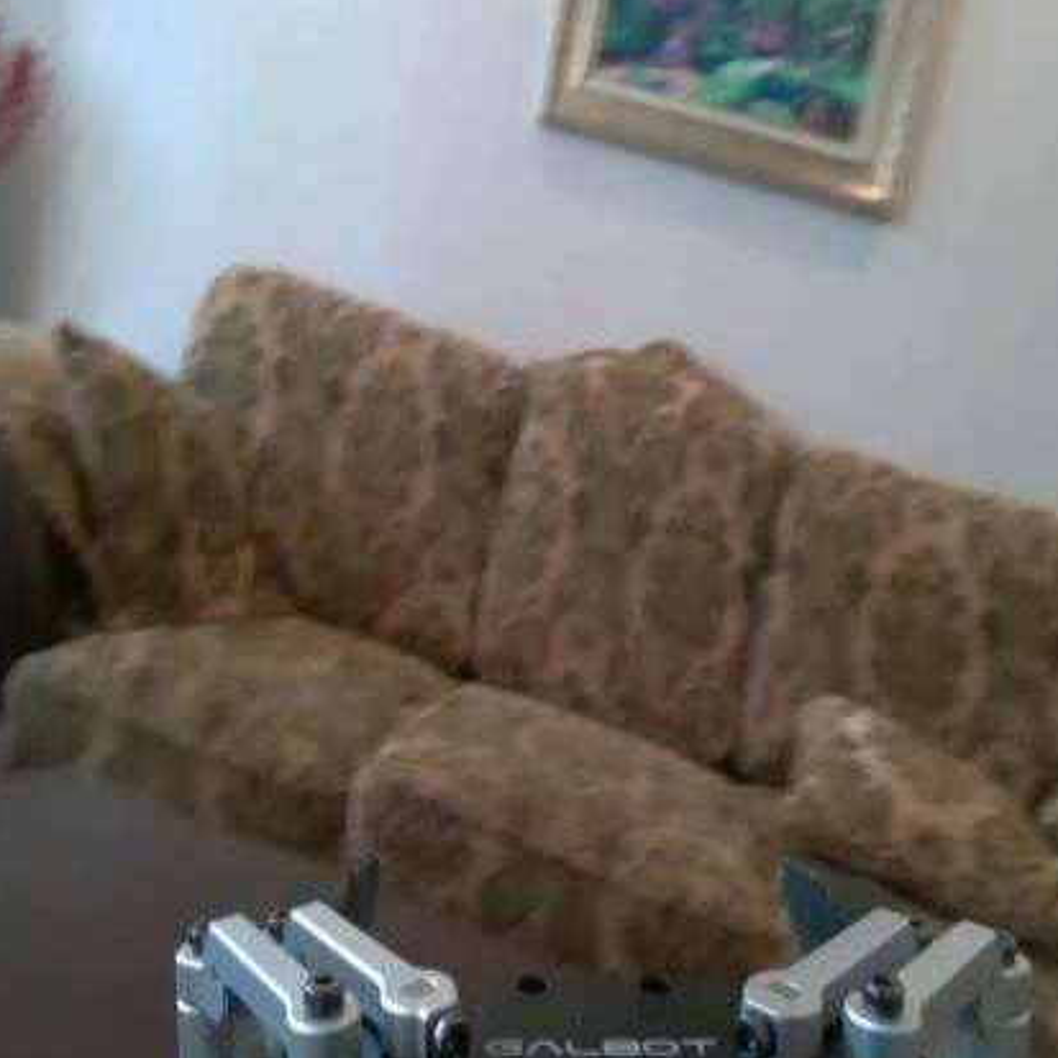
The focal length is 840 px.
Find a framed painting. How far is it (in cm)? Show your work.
Pixel: (787, 83)
Edges: (559, 43), (929, 100)
Size in the image = √((929 - 559)² + (100 - 43)²) = 374 px
Physical size ≈ 84.5 cm
Distance from the camera = focal length × physical size / size in the image = 840 × 84.5 / 374 = 189.8 cm
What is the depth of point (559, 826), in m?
1.116
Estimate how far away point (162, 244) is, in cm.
217.9
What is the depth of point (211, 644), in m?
1.360
